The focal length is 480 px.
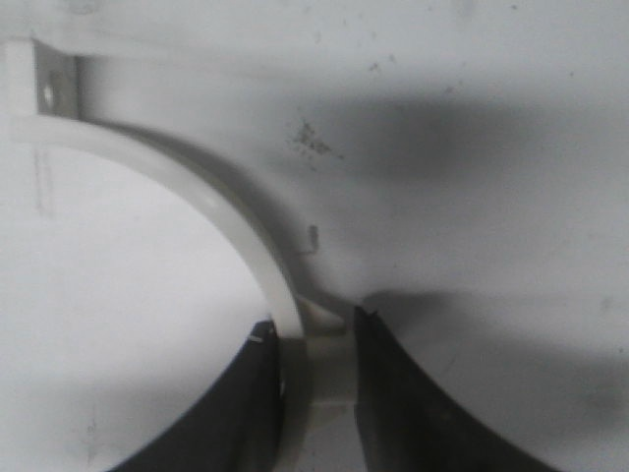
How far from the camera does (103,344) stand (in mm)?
130

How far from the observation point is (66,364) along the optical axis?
0.425 ft

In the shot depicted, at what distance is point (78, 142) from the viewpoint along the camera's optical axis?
0.334 ft

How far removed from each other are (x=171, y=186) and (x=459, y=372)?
9.4 centimetres

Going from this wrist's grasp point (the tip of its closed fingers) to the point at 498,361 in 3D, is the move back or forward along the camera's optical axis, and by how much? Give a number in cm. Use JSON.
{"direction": "forward", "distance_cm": 2.2}

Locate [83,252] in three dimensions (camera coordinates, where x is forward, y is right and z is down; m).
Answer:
(0.127, -0.059, 0.007)

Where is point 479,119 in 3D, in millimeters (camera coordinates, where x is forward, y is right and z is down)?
(131, 45, -28)

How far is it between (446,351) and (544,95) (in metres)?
0.075

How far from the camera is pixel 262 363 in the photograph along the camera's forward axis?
9.1 centimetres

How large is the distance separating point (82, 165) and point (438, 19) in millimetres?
99

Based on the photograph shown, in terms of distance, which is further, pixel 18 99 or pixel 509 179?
pixel 509 179

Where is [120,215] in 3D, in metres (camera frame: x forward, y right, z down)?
(0.126, -0.050, -0.002)

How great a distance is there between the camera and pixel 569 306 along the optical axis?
139 millimetres

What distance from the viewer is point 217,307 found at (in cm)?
13.1

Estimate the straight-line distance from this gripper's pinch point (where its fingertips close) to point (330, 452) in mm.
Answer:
39

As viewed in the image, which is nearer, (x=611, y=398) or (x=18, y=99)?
(x=18, y=99)

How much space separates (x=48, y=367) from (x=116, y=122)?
0.067 metres

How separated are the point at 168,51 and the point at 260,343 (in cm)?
7.6

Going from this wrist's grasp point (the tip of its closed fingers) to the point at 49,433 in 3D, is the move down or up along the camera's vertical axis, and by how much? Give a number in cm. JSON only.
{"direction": "down", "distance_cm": 2.4}

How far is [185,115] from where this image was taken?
12.4 centimetres

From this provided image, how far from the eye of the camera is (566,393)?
0.141 meters

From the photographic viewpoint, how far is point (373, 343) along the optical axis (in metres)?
0.098

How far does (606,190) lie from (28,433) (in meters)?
0.171

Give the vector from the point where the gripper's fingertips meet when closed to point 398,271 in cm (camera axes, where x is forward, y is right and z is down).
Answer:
(1.7, 2.1, -1.9)

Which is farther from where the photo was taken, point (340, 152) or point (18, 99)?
point (340, 152)
